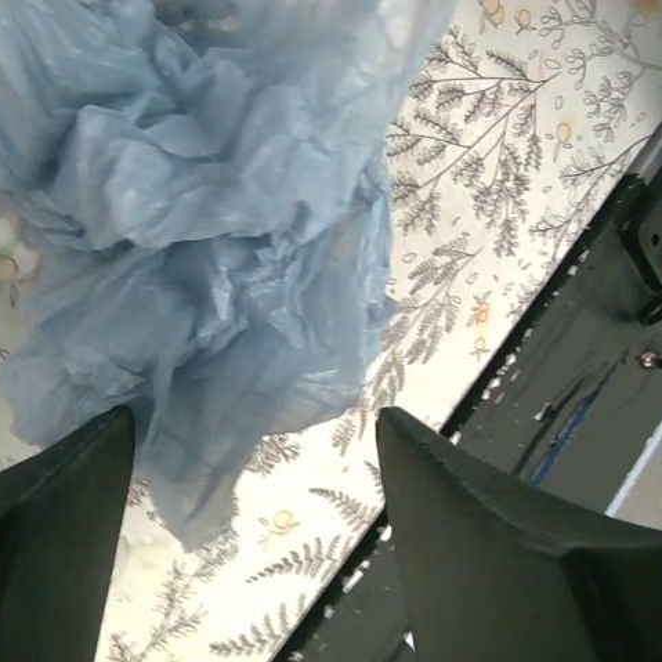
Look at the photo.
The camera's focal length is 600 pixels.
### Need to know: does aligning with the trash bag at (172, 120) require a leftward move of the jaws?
Yep.

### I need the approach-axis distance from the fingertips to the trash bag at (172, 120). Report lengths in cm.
4.7

